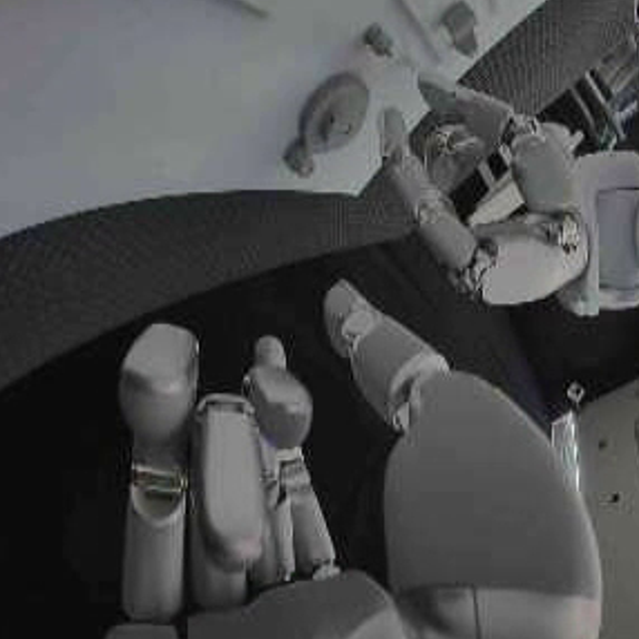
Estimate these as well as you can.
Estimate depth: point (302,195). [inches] ~12.6 in
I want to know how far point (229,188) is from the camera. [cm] ~22.8 cm
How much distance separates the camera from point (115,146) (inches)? ~5.2 in
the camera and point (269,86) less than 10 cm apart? no
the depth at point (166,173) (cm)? ~17.3 cm
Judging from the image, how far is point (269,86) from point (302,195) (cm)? ~14.9 cm
